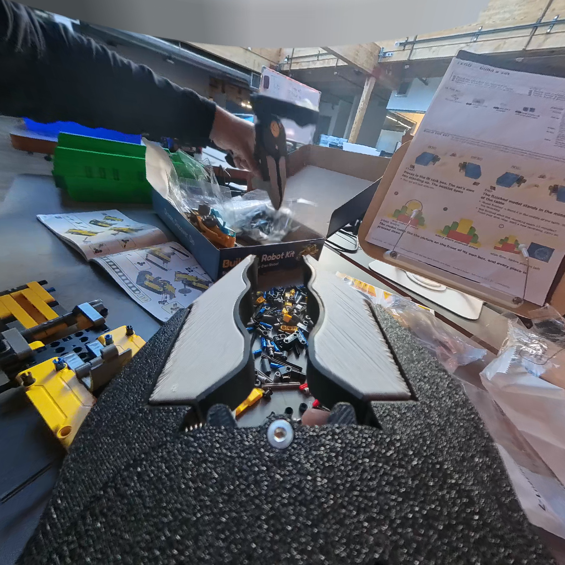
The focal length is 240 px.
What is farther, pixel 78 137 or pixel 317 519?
pixel 78 137

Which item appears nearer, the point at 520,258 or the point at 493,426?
the point at 493,426

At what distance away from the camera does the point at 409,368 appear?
7.1 cm

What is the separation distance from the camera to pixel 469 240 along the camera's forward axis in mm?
401

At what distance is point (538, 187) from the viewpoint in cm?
38.1

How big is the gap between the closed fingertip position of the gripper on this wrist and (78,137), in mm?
748

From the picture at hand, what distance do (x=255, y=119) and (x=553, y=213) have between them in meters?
0.507

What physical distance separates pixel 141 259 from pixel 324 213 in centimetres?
37.2

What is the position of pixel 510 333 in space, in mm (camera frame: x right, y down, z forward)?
(252, 56, 262)

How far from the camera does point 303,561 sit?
3.6 cm

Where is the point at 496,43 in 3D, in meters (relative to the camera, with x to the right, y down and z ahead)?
(4.120, -4.608, 4.568)

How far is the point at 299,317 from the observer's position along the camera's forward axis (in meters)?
0.319

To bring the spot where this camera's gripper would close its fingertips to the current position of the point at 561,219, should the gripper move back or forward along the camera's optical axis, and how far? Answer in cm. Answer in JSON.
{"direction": "forward", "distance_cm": 21.6}

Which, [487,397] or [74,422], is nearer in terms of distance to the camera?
[74,422]

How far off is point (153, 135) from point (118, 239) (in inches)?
7.21

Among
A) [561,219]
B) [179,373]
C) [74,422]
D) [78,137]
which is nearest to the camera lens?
[179,373]

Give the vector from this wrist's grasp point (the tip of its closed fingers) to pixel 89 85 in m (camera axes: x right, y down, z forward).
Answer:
(-0.251, -0.242, 0.156)

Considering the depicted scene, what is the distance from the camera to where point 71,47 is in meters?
0.288

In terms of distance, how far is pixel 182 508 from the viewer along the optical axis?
0.136 feet

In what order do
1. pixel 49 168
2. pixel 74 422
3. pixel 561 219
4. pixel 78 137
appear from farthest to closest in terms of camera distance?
pixel 49 168 → pixel 78 137 → pixel 561 219 → pixel 74 422

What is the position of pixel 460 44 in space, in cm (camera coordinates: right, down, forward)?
(364.5, -489.0, 486.6)

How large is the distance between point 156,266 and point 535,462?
48.4cm

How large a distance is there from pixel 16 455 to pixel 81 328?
0.096m

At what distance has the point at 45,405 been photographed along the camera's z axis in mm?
149

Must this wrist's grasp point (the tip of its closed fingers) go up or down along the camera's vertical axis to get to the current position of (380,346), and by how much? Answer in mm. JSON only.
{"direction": "down", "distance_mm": 35}

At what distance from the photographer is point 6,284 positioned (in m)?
0.271

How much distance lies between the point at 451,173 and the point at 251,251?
37.9cm
